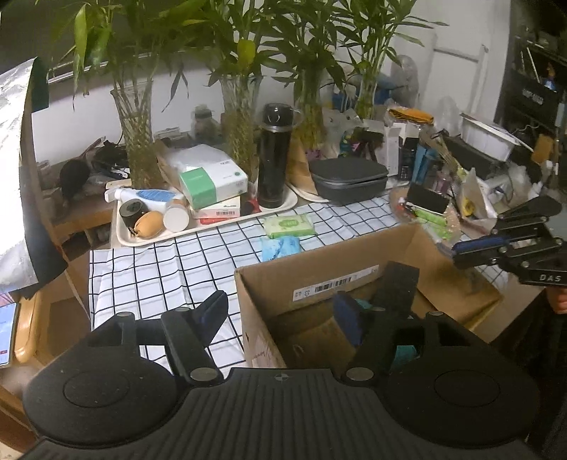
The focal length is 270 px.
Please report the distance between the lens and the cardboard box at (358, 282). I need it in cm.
The camera is 33.2 centimeters from the cardboard box at (358, 282).
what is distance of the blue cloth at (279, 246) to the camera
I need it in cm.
The depth is 50.4 centimeters.
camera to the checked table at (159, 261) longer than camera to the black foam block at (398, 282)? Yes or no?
yes
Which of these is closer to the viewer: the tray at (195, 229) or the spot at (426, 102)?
Closer: the tray at (195, 229)
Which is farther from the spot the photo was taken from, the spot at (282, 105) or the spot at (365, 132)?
The spot at (365, 132) is more distant.
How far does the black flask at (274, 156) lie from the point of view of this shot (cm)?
It's roughly 55.2 centimeters from the lens.
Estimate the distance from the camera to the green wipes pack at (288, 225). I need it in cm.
Approximately 55.0 centimeters.
